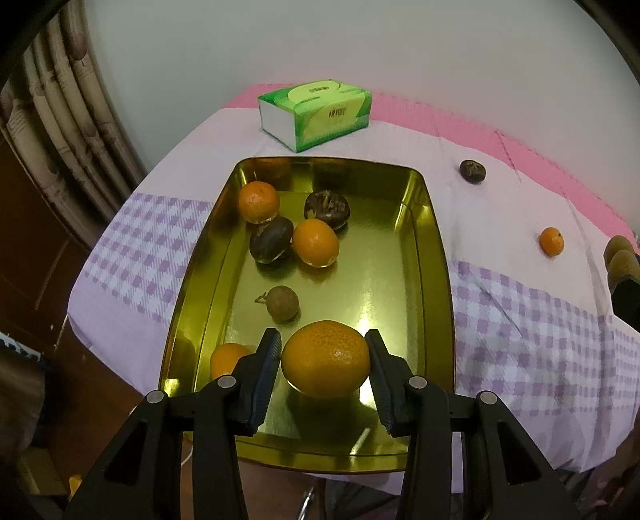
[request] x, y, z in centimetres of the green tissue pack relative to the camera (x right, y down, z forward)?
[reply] [-2.1, -18.2, 25.1]
